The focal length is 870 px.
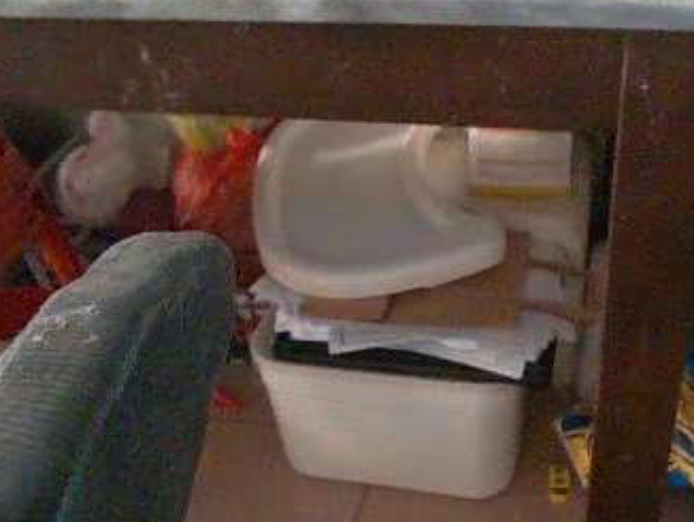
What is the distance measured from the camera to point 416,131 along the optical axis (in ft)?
4.03

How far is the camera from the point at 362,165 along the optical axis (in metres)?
1.19

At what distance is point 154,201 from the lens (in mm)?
1292

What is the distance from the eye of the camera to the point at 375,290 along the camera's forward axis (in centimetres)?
98.7

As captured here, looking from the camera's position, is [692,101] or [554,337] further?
[554,337]

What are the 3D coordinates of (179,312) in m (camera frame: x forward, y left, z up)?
(0.086, 0.016, -0.005)

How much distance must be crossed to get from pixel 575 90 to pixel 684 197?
9.8cm

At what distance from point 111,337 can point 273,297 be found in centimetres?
94.3

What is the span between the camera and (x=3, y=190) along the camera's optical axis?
96.3cm

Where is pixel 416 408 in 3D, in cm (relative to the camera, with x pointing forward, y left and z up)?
(98.3, -8.0, -16.4)

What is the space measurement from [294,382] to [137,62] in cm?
50.0

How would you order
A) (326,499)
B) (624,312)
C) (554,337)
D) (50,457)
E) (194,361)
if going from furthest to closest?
1. (326,499)
2. (554,337)
3. (624,312)
4. (194,361)
5. (50,457)

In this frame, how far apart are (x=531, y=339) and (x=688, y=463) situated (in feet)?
0.68

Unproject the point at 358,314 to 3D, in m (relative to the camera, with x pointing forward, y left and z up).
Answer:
(0.972, -0.015, -0.058)

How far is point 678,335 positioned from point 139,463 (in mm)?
583

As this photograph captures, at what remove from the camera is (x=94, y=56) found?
0.60 meters

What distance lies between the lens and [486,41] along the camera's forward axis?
20.38 inches

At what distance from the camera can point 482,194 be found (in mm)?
1093

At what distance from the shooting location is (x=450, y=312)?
965mm

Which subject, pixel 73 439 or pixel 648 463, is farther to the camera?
pixel 648 463

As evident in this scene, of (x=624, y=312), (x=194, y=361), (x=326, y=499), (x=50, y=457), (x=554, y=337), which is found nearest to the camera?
(x=50, y=457)

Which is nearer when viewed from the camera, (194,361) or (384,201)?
(194,361)

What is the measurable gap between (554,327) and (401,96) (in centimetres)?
45.9
